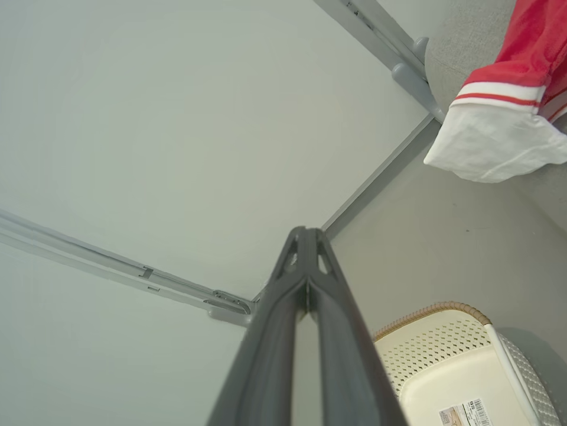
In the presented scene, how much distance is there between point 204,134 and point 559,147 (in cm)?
72.2

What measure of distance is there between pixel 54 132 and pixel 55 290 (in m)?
0.422

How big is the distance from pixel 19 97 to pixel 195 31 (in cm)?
46.5

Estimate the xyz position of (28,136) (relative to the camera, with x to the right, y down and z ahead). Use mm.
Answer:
(-659, -197, 756)

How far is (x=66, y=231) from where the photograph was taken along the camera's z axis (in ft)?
3.108

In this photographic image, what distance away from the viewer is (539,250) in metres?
0.453

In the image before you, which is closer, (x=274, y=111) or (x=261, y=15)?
(x=261, y=15)

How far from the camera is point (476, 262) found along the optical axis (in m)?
0.538

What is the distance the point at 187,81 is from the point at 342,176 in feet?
1.563

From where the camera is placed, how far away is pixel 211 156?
80.6 centimetres

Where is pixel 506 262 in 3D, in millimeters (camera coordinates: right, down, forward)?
(397, 88, 491)

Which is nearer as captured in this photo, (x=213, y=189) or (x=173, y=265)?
(x=213, y=189)

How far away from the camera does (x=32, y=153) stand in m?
0.783

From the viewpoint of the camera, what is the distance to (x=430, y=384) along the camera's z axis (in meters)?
0.502

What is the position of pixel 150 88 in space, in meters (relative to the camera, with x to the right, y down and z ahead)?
(-0.315, -0.297, 0.697)

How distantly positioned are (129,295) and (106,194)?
1.032 feet

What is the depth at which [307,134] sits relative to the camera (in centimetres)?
77.0

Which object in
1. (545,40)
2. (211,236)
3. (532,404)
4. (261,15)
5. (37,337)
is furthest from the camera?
(211,236)

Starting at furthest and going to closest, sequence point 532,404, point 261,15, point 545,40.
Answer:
point 261,15
point 532,404
point 545,40

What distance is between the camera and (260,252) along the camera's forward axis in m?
1.028

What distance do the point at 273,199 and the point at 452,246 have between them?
502mm

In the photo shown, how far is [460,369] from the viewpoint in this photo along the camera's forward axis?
0.472 m

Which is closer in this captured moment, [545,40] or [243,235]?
[545,40]
